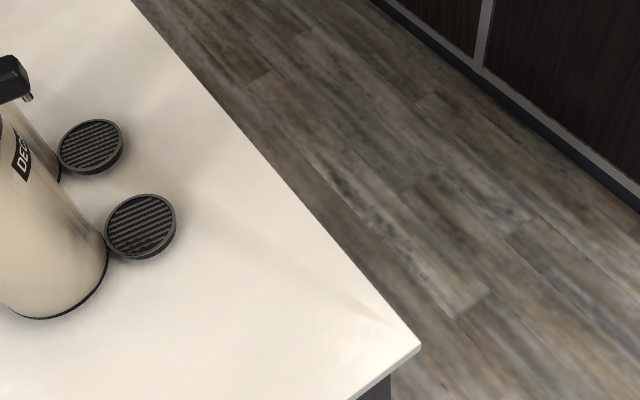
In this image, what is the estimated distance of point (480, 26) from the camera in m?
1.963

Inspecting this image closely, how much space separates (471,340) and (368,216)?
20.24 inches

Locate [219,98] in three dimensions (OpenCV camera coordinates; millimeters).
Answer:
(-393, -397, 2332)

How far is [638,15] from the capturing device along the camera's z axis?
1447 millimetres

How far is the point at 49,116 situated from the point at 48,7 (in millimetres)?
328

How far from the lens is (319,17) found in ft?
8.303

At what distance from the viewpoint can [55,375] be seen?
829 mm

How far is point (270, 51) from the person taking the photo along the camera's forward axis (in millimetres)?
2448

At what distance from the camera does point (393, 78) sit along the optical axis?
2.295 metres

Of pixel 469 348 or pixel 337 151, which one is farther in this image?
pixel 337 151

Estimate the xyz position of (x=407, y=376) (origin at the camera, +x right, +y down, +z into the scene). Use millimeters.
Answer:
(245, 495, 1670)

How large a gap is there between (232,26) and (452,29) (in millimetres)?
964

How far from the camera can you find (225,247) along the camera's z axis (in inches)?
35.95

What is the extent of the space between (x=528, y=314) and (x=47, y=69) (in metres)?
1.402

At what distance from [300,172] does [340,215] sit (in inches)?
9.12

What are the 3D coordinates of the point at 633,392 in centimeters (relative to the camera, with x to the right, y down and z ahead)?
(83.4, 51.2, 158.6)

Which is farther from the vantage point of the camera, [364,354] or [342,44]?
[342,44]

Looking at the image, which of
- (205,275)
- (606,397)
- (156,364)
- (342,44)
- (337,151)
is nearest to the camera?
(156,364)

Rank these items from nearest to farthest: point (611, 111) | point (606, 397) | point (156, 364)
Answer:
point (156, 364)
point (606, 397)
point (611, 111)

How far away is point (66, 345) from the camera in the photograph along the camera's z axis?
2.794ft

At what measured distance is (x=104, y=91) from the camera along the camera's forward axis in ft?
3.699

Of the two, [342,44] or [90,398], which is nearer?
[90,398]

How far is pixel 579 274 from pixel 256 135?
3.908ft
